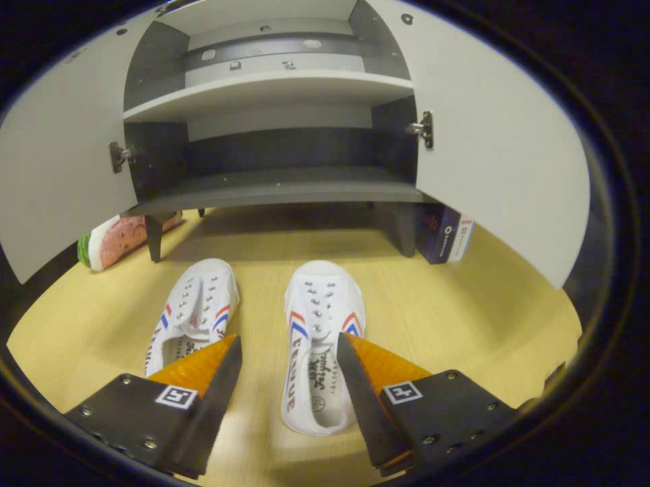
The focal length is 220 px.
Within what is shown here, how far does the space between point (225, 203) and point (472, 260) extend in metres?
0.445

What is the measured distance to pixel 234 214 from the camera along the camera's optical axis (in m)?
0.510

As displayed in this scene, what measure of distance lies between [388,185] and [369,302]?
191 millimetres

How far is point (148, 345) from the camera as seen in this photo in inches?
6.35

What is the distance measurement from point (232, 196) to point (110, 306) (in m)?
0.280

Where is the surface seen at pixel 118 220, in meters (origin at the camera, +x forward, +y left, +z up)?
(0.271, 0.389, 0.055)

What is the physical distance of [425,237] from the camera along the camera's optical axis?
1.142 feet

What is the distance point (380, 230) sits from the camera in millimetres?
443

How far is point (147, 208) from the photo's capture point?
243mm

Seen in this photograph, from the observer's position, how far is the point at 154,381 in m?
0.054

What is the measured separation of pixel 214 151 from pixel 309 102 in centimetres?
27.0

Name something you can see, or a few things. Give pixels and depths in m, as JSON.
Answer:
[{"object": "open shoe cabinet", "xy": [272, 186], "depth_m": 0.298}, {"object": "dark box", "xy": [445, 237], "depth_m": 0.314}]

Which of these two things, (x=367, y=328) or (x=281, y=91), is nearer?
(x=367, y=328)

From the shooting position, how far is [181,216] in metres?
0.461

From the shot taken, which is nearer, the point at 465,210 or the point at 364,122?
the point at 465,210

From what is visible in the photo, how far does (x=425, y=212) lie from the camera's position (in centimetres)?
34.2

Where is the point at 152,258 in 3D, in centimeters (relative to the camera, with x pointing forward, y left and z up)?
(29.9, 30.6, -3.0)

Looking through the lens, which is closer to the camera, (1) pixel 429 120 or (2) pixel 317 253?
(1) pixel 429 120
